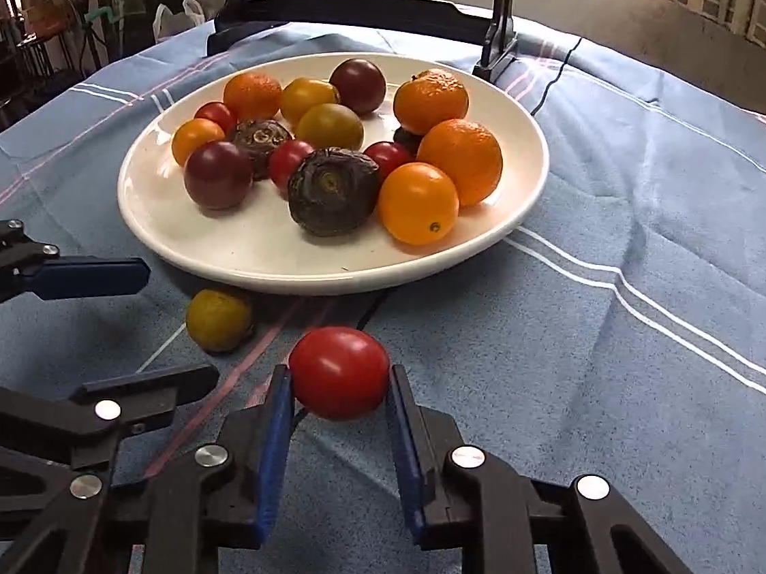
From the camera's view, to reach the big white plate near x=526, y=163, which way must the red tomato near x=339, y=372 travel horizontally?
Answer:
Right
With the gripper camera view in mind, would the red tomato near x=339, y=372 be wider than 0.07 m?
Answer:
No
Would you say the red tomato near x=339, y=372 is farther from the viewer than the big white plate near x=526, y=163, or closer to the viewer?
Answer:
Closer
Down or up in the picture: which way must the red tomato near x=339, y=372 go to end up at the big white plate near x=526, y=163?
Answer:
Up
